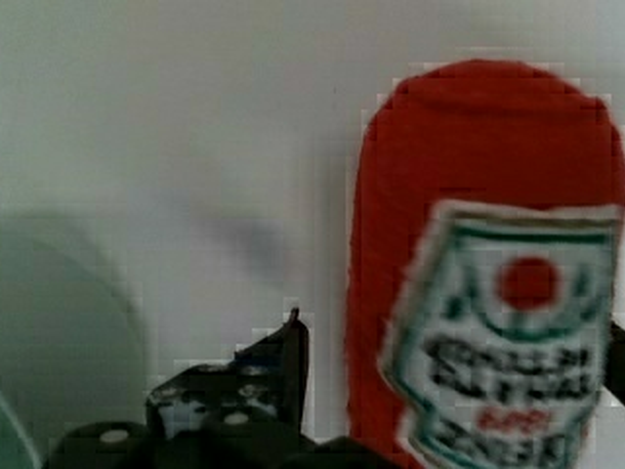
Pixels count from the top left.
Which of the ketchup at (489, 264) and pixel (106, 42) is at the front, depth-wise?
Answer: the ketchup at (489, 264)
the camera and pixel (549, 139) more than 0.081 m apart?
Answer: yep
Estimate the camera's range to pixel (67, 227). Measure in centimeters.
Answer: 20.0 cm
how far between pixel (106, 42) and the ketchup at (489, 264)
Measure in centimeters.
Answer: 13.5 cm
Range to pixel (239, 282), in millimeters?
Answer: 200 mm
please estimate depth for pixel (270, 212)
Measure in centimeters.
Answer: 19.5 cm
